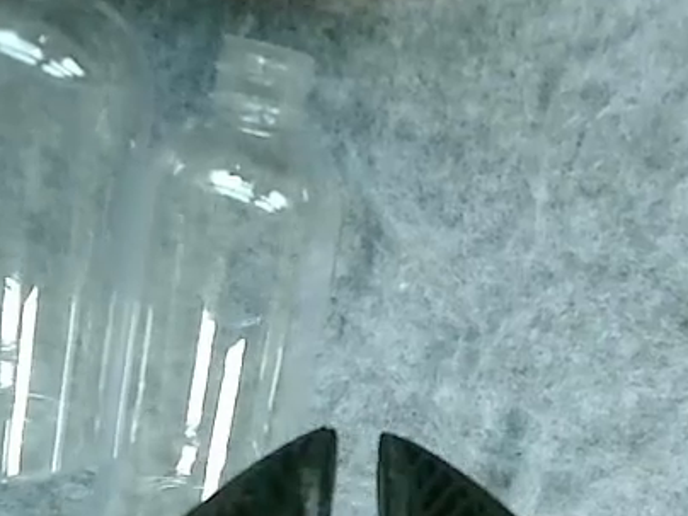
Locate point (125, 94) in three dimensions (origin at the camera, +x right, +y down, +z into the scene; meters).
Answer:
(-0.047, -0.035, 0.174)

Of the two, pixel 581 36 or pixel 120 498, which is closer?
pixel 581 36

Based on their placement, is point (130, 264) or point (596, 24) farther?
point (130, 264)

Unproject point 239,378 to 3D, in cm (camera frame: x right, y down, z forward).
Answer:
(-2.5, 2.9, 18.6)

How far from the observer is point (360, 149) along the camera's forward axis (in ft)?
0.563

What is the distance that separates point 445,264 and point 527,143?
32 millimetres

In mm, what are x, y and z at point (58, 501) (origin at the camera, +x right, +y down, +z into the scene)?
(-72, 62, 199)

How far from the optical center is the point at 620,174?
0.550 ft

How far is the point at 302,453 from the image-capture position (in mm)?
123

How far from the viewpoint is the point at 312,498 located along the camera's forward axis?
0.379 ft

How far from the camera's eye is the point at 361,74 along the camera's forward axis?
168mm

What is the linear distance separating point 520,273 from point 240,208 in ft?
0.214

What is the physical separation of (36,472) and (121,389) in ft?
0.106

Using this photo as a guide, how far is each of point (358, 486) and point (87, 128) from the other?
105mm

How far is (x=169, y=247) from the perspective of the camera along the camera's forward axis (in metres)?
0.180

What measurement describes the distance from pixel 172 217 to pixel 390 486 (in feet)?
0.282

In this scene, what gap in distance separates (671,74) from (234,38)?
9.3cm

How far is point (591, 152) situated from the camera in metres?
0.167

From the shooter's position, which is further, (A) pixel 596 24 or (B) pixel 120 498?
(B) pixel 120 498

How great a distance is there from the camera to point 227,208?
0.581 ft

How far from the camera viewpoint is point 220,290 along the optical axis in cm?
18.2
